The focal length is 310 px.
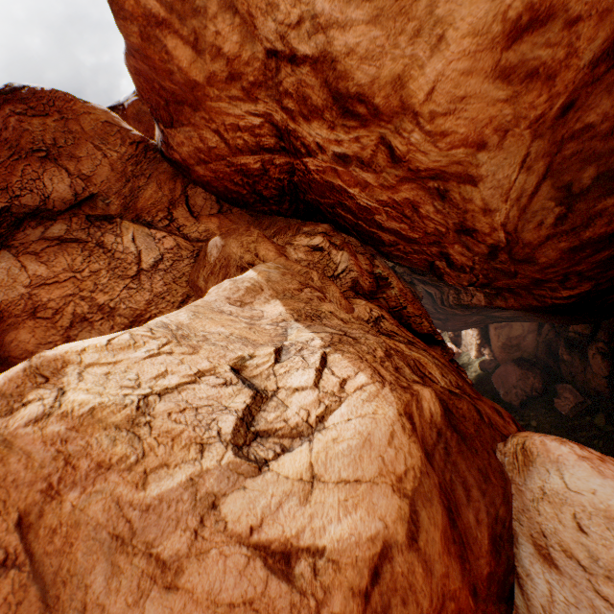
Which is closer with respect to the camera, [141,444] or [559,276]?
[141,444]

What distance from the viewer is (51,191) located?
52.3ft

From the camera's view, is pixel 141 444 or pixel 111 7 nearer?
pixel 141 444

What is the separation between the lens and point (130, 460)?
183 inches

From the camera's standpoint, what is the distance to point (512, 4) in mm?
7277

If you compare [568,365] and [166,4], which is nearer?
[166,4]

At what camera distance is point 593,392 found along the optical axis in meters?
21.7

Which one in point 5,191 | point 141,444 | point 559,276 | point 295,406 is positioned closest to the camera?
point 141,444

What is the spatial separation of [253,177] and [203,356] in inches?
481

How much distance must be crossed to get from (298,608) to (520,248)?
12248 millimetres

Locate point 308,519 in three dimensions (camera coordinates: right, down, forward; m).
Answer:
(0.02, 3.23, 4.67)

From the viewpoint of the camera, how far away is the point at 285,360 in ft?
21.9

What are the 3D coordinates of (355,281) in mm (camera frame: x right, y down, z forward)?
(2234, -1172, 14156)

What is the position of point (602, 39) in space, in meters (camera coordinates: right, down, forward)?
(7.51, -6.81, 7.82)

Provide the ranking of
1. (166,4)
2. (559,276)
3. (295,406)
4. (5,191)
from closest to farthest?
(295,406), (166,4), (559,276), (5,191)

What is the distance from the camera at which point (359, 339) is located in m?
7.68

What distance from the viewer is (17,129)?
54.4 ft

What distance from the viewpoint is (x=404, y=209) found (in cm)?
1258

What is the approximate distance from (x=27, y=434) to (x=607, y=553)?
845cm

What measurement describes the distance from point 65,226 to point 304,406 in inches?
599

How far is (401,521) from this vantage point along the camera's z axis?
473cm

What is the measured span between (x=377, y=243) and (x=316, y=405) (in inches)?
466

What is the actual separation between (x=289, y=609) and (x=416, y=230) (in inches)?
505
